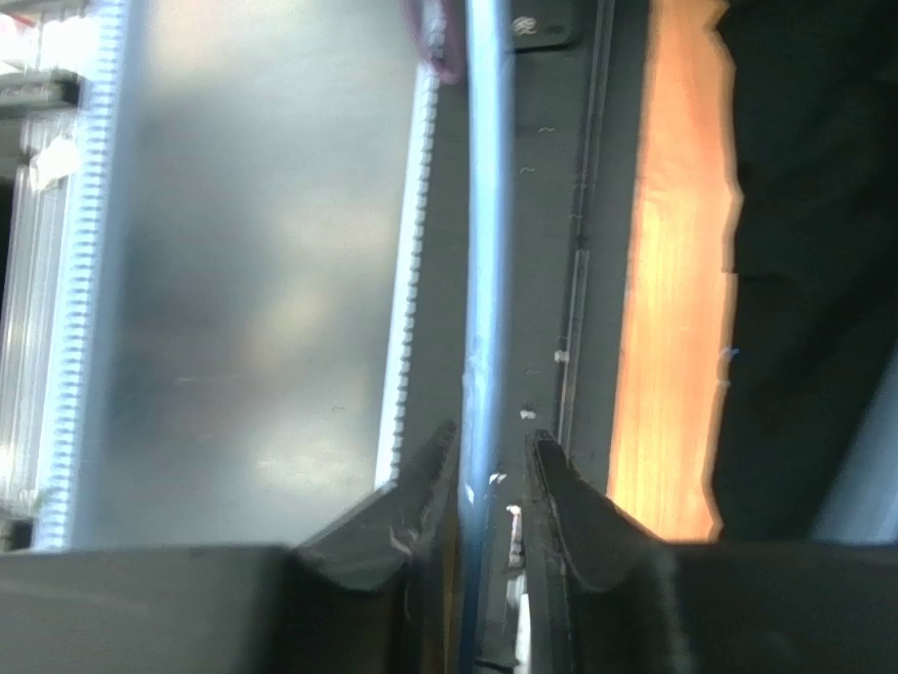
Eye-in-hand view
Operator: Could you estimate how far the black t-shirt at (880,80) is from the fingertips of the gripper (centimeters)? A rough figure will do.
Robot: About 30 cm.
